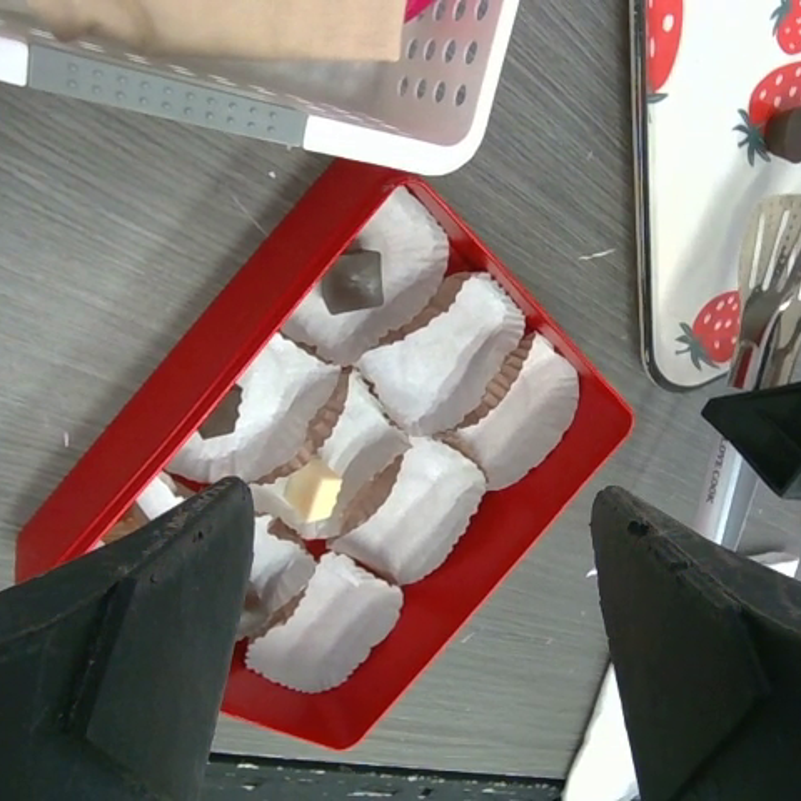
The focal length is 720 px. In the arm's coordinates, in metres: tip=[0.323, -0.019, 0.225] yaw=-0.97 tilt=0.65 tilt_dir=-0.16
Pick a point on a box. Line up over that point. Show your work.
Box: at (216, 351)
Going straight down, the gripper lands at: (209, 274)
Gap right in the image ~ -0.007 m
Gap up in the image ~ -0.023 m
Image right, in the arm's axes = (cos(yaw), sin(yaw)) = (cos(-0.97), sin(-0.97)) = (0.565, -0.825)
Image up, in the arm's axes = (-sin(yaw), cos(yaw)) = (0.825, 0.565)
Move = gap right * image right + gap up * image up = -0.007 * (0.565, -0.825) + (-0.023) * (0.825, 0.565) = (-0.023, -0.007) m
Target = tip + move = (0.323, -0.019) + (-0.023, -0.007) = (0.300, -0.026) m
Distance to move = sqrt((-0.023)**2 + (-0.007)**2) = 0.024 m
Lined up before moving (within 0.02 m)? 0.024 >= 0.02, so no
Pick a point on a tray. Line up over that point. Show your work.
Tray: at (710, 151)
Going straight down, the gripper lands at: (209, 274)
Gap right in the image ~ 0.285 m
Gap up in the image ~ 0.042 m
Image right, in the arm's axes = (cos(yaw), sin(yaw)) = (cos(-0.97), sin(-0.97)) = (0.565, -0.825)
Image up, in the arm's axes = (-sin(yaw), cos(yaw)) = (0.825, 0.565)
Move = gap right * image right + gap up * image up = 0.285 * (0.565, -0.825) + 0.042 * (0.825, 0.565) = (0.196, -0.211) m
Target = tip + move = (0.323, -0.019) + (0.196, -0.211) = (0.519, -0.230) m
Distance to move = sqrt(0.196**2 + (-0.211)**2) = 0.288 m
Lined up before moving (within 0.02 m)? 0.288 >= 0.02, so no
